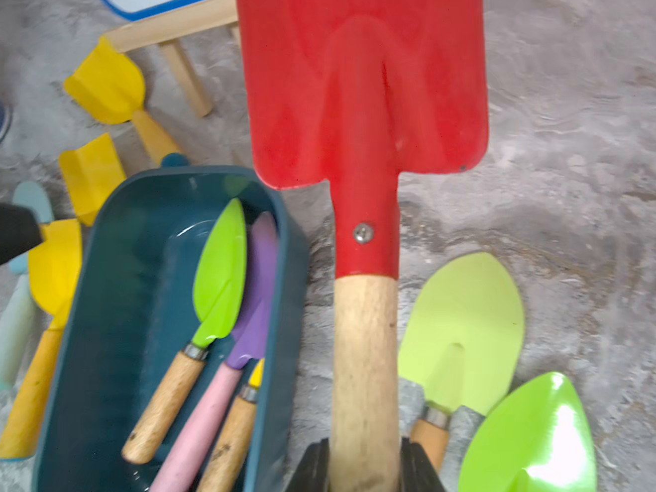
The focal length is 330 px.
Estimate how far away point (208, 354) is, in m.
0.275
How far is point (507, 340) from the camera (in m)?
0.218
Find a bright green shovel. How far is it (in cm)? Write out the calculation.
Position in the image: (527, 474)
Endpoints: (458, 488), (594, 458)
Span in the image = sqrt((594 - 458)^2 + (488 - 458)^2) = 139 px
True span: about 8.0 cm
Distance = focal length * true span / span in the image = 330 * 8.0 / 139 = 19.0 cm
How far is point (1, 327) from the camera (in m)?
0.310
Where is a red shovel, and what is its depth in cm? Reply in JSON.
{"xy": [364, 53], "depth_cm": 9.4}
